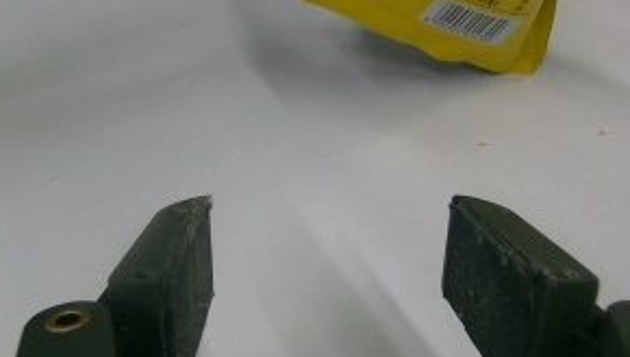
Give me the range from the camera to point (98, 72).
21.8 centimeters

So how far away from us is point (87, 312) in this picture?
6.4 centimeters

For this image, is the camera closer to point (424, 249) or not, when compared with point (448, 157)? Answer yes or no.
Yes

